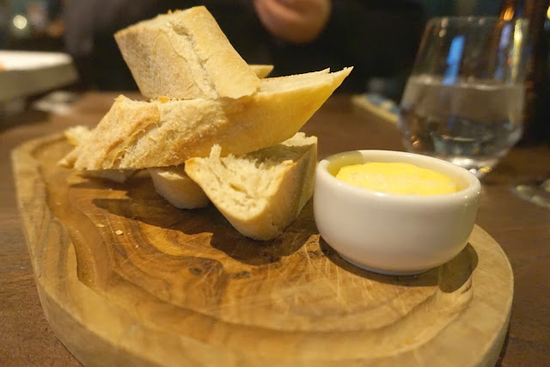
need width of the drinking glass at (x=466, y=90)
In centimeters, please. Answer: 9.1 centimeters
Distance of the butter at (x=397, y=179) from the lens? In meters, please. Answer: 0.225 meters
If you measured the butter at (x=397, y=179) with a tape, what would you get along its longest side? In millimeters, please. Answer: 49 millimeters
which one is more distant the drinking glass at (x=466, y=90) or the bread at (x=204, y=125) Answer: the drinking glass
